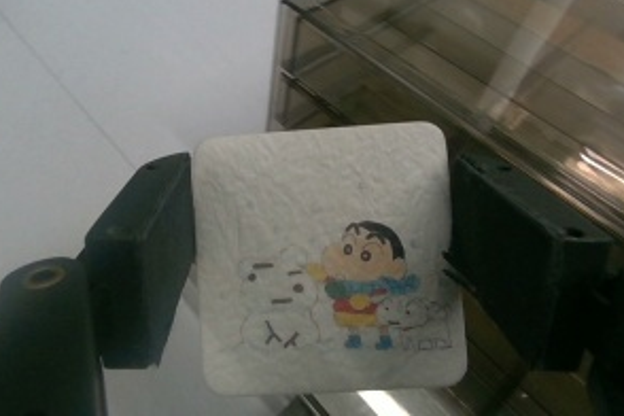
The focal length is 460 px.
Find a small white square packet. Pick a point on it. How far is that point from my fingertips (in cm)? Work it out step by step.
Where the fingertips would meet: at (318, 187), depth ~ 11.2 cm
Small white square packet: at (334, 313), depth ~ 8.5 cm
Ahead = object depth - fingertip depth = 8.5 - 11.2 = -2.7 cm
Right of the fingertips ~ 0.1 cm
Down from the fingertips ~ 2.1 cm
Total distance = sqrt(ahead**2 + right**2 + down**2) = sqrt((-2.7)**2 + 0.1**2 + 2.1**2) = 3.4 cm
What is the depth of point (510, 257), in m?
0.072
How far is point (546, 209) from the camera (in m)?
0.070
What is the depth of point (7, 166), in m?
0.245
